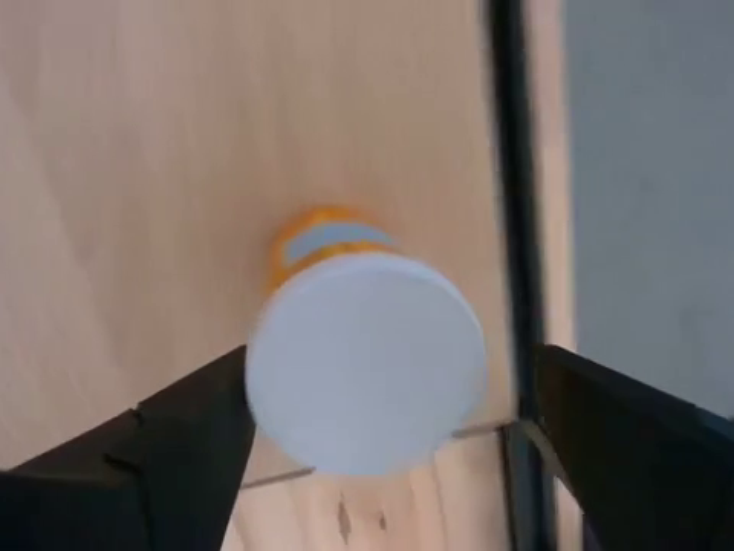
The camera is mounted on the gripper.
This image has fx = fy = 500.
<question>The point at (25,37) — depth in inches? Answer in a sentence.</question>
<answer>In this image, the depth of the point at (25,37) is roughly 4.9 in.</answer>
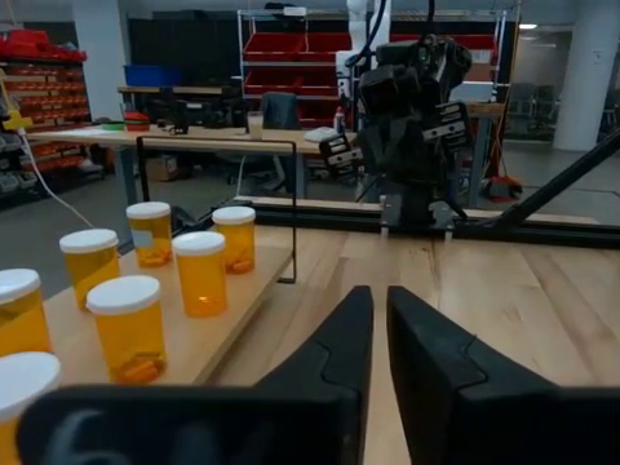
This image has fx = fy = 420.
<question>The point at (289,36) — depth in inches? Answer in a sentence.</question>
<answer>In this image, the depth of the point at (289,36) is roughly 154.2 in.</answer>
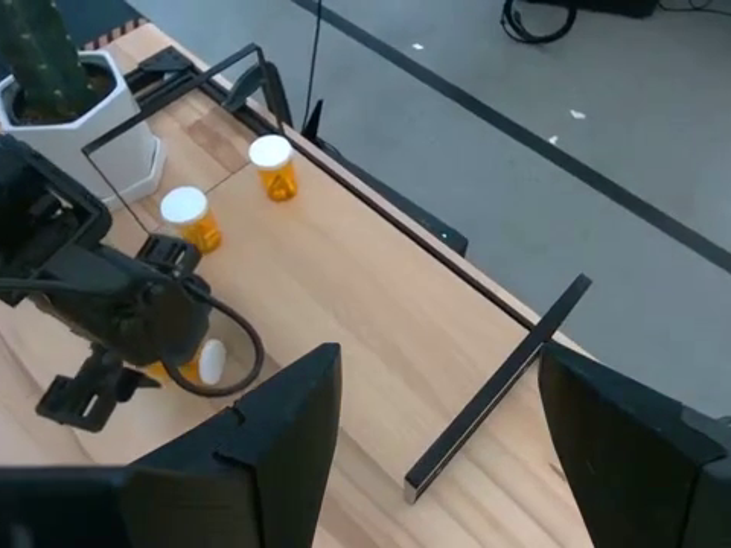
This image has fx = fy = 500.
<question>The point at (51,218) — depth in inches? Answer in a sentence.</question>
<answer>In this image, the depth of the point at (51,218) is roughly 12.6 in.</answer>
